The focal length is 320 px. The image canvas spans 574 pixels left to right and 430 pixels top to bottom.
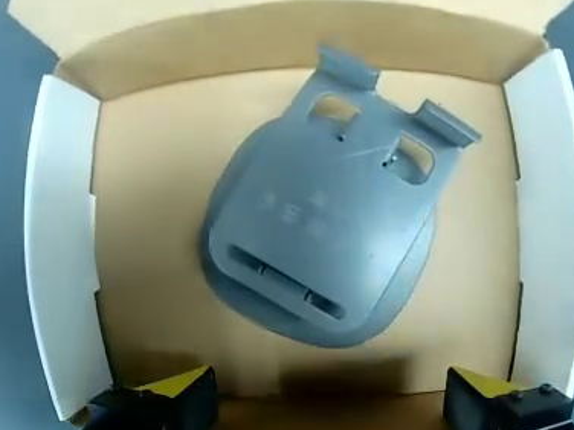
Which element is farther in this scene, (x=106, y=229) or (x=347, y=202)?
(x=106, y=229)

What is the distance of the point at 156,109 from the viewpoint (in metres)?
0.134

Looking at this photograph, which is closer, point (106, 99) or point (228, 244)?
point (228, 244)

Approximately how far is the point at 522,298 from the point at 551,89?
0.092 metres

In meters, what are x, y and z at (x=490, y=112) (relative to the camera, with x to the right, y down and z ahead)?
(0.088, -0.050, 0.119)

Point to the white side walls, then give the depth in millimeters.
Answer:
(61,253), 110 millimeters

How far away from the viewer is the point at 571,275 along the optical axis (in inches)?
3.29

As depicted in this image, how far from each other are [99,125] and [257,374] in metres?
0.140

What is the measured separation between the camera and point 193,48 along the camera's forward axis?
113mm

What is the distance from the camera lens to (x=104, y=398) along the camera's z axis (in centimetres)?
6.7

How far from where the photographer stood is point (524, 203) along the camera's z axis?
4.38 inches

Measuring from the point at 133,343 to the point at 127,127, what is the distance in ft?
0.326

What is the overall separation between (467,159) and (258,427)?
136 mm

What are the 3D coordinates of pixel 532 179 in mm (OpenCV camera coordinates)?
(101, -19, 106)

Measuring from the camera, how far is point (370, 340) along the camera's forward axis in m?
0.117

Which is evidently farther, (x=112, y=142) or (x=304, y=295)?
(x=112, y=142)

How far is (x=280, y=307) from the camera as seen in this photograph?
0.377 feet

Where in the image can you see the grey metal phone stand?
(316, 231)

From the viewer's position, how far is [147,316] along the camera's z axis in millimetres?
128
